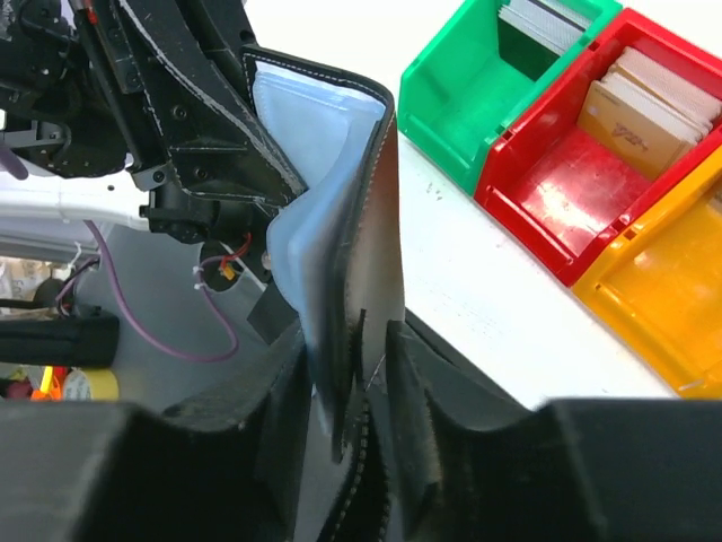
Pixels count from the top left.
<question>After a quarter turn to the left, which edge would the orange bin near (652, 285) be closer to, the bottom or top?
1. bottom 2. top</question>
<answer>2</answer>
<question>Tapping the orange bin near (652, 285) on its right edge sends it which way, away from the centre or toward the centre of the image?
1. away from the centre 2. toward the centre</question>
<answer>2</answer>
